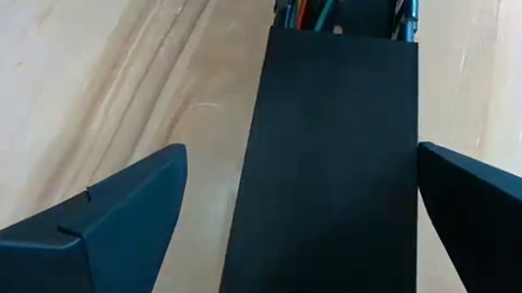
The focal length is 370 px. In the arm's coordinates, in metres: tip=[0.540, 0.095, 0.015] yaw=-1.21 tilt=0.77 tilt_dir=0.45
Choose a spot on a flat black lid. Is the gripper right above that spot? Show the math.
Flat black lid: pixel (330, 157)
Spot straight below the gripper: (315, 164)
Error right in the picture ≈ 0.004 m
Error up in the picture ≈ 0.000 m
Picture right, in the arm's axes = (cos(yaw), sin(yaw)) = (cos(-1.21), sin(-1.21)) = (0.353, -0.936)
Picture up, in the arm's axes = (-sin(yaw), cos(yaw)) = (0.936, 0.353)
Move = error right * picture right + error up * picture up = 0.004 * (0.353, -0.936) + 0.000 * (0.936, 0.353) = (0.001, -0.004) m
Target = tip + move = (0.540, 0.095) + (0.001, -0.004) = (0.541, 0.091) m
Length of the move = sqrt(0.001^2 + (-0.004)^2) = 0.004 m
Lined up (within 0.02 m)? 0.004 < 0.02, so yes
